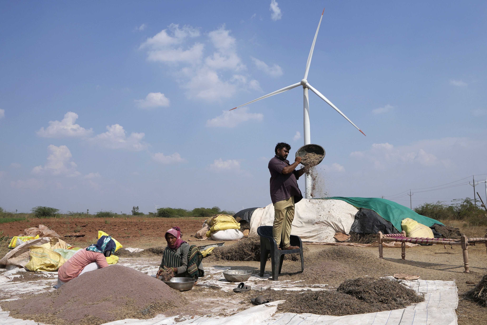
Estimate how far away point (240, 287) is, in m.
3.76
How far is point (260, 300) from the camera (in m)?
3.13
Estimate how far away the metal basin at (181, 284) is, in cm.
371.3
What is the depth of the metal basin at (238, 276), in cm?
427.0
